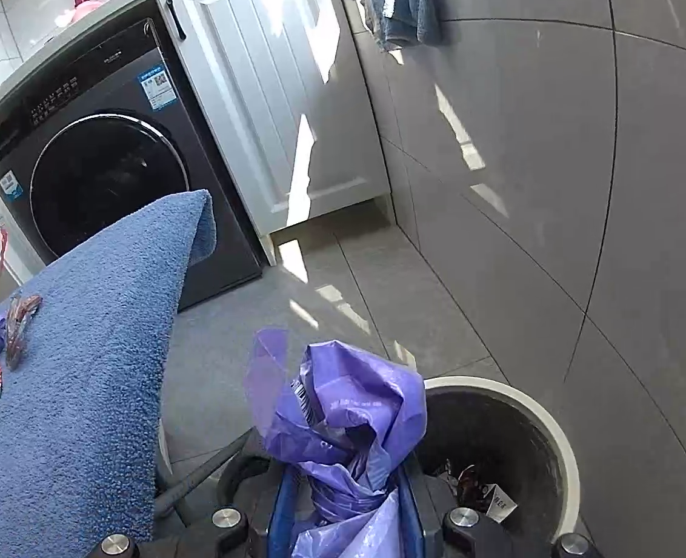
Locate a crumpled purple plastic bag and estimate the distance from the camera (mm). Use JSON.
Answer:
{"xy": [344, 416], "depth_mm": 94}

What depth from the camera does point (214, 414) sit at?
2.510 ft

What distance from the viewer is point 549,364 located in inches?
18.48

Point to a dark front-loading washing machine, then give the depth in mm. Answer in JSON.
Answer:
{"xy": [108, 174], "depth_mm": 792}

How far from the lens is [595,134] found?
10.06 inches

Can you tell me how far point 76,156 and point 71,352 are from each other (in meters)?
0.754

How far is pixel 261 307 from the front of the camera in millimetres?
1012

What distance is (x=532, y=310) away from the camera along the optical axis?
19.31 inches

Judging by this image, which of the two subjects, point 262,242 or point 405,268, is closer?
point 405,268

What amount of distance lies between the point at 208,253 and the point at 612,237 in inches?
20.70

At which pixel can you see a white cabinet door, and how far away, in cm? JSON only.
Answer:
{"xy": [277, 89], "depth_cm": 84.8}

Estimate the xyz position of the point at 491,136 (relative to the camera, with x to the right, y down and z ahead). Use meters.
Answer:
(0.190, -0.195, 0.440)

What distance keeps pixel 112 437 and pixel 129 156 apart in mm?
827

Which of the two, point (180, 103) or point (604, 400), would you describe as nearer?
point (604, 400)

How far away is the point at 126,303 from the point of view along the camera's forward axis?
0.910 ft

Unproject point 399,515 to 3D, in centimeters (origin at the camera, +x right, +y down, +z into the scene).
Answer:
(1.5, 6.0, 8.2)

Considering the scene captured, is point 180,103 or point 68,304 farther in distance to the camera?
point 180,103

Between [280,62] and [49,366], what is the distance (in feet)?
2.729

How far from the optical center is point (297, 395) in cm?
9.9

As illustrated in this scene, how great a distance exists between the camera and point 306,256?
3.764 feet
